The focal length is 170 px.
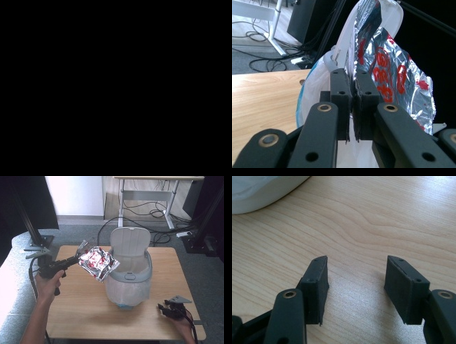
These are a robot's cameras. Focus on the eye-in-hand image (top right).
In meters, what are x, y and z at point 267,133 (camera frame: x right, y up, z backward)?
(-0.029, -0.019, -0.061)

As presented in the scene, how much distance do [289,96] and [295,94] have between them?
0.02 metres

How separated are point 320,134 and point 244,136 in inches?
15.28

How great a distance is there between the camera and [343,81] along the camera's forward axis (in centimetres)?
10.2

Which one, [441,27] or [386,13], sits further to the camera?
[441,27]

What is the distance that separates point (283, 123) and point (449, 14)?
1179mm

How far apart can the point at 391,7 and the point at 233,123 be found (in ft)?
1.38

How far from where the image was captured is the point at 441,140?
6.1cm

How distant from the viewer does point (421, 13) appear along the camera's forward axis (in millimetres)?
1158

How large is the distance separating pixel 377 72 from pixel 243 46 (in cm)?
196.5

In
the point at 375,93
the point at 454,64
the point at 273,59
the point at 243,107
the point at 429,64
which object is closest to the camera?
the point at 375,93

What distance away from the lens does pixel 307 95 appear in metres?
0.29

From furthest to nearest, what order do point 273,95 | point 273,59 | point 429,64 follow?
point 273,59 > point 429,64 > point 273,95

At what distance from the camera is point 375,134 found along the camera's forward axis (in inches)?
3.35

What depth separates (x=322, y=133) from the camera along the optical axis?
0.06 meters

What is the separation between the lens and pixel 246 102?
438mm

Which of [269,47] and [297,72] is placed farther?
[269,47]

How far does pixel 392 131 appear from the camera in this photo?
6.3 centimetres

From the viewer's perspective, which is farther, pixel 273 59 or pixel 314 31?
pixel 314 31

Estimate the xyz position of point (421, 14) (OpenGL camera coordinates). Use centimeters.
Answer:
(53.3, 47.3, -116.1)

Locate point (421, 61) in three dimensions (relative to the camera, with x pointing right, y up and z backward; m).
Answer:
(0.554, 0.159, -1.209)

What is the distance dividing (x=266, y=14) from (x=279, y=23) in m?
0.78

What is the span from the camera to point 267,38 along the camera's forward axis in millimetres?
2080
